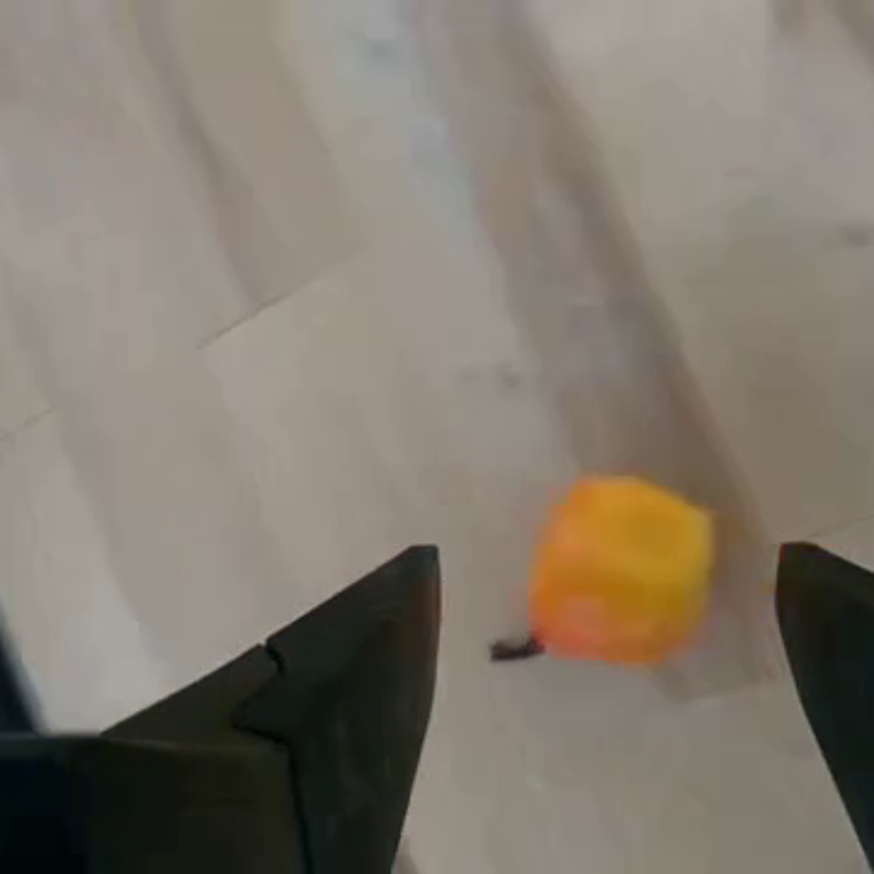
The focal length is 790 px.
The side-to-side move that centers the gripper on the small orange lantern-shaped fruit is 0.2cm right.
